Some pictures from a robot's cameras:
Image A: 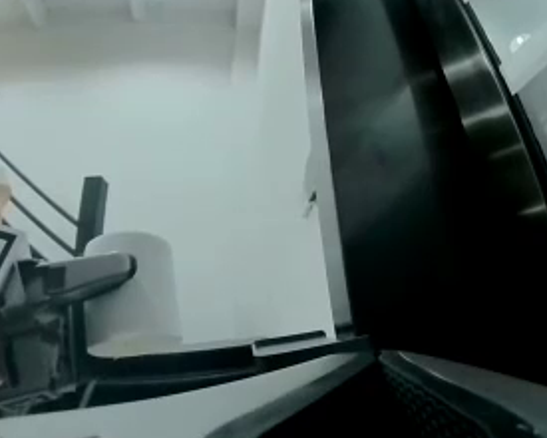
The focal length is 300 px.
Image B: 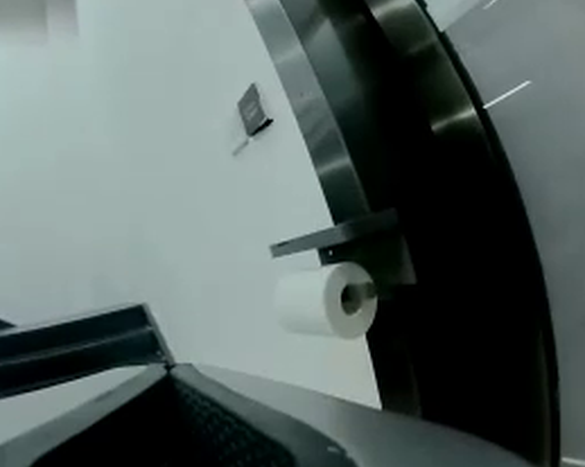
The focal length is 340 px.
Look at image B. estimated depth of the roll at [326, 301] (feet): 1.3
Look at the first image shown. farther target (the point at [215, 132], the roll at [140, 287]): point at [215, 132]
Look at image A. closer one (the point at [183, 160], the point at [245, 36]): point at [183, 160]
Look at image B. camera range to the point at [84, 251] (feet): 9.8
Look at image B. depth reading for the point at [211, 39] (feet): 2.5
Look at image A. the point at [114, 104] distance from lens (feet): 13.4
